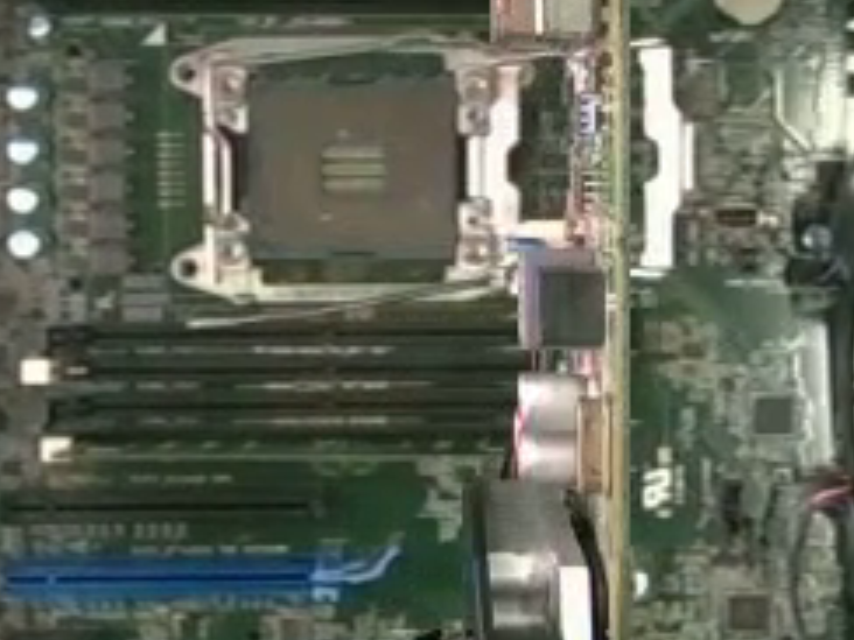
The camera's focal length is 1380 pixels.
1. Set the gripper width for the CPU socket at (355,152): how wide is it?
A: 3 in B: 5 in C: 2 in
A
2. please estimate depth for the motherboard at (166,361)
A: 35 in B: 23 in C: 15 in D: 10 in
C
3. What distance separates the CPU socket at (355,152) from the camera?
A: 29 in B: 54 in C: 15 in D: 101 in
C
